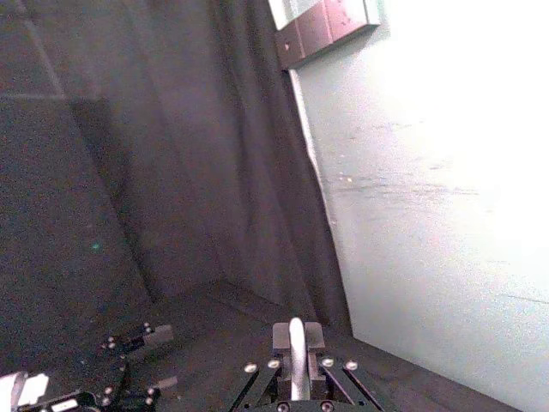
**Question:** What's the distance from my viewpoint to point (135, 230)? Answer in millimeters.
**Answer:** About 803 mm.

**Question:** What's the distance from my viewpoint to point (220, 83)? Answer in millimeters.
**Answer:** About 830 mm.

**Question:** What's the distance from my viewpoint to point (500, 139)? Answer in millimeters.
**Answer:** About 546 mm.

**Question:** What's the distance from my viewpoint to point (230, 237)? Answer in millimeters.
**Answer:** About 904 mm.

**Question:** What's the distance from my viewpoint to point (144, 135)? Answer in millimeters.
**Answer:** About 788 mm.

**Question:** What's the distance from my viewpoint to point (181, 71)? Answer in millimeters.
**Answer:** About 798 mm.

